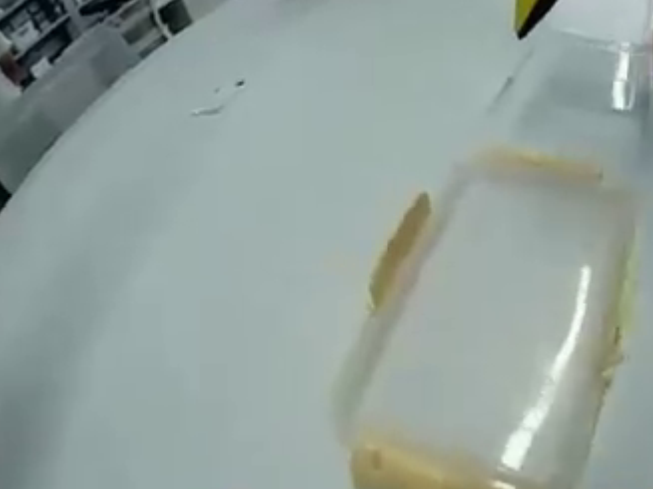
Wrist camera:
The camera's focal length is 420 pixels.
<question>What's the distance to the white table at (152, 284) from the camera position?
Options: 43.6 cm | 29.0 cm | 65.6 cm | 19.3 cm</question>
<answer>29.0 cm</answer>
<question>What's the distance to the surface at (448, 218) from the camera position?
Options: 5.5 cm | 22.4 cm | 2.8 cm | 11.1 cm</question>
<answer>22.4 cm</answer>
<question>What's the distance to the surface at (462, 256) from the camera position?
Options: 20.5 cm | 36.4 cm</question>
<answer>20.5 cm</answer>
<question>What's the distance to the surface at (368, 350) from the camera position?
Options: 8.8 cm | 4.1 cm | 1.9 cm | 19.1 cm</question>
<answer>19.1 cm</answer>
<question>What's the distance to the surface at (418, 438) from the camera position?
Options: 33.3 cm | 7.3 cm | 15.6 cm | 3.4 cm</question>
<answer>15.6 cm</answer>
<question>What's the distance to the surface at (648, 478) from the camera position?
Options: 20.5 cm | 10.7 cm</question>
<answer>10.7 cm</answer>
